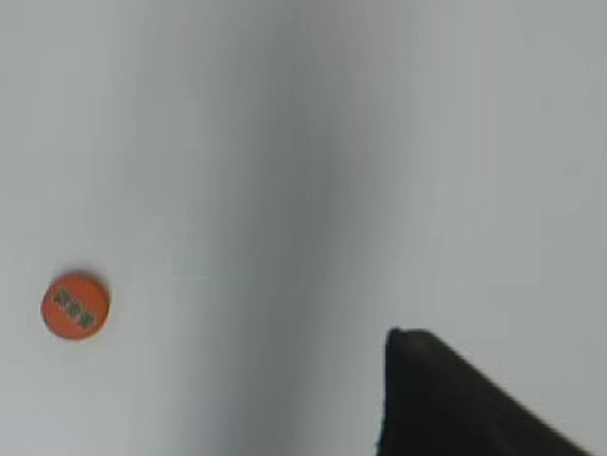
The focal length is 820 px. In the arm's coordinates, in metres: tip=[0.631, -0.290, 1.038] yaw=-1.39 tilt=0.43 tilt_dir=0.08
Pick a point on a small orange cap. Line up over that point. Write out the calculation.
Small orange cap: at (76, 304)
Going straight down, the gripper lands at: (145, 286)
Gap right in the image ≈ -0.031 m
Gap up in the image ≈ -0.006 m
Image right, in the arm's axes = (cos(yaw), sin(yaw)) = (cos(-1.39), sin(-1.39)) = (0.180, -0.984)
Image up, in the arm's axes = (-sin(yaw), cos(yaw)) = (0.984, 0.180)
Move = gap right · image right + gap up · image up = -0.031 · (0.180, -0.984) + (-0.006) · (0.984, 0.180) = (-0.011, 0.029) m
Target = tip + move = (0.631, -0.290) + (-0.011, 0.029) = (0.620, -0.261) m
Distance to move = √((-0.011)² + 0.029²) = 0.031 m
Lined up to begin with (within 0.02 m)? 0.031 ≥ 0.02, so no
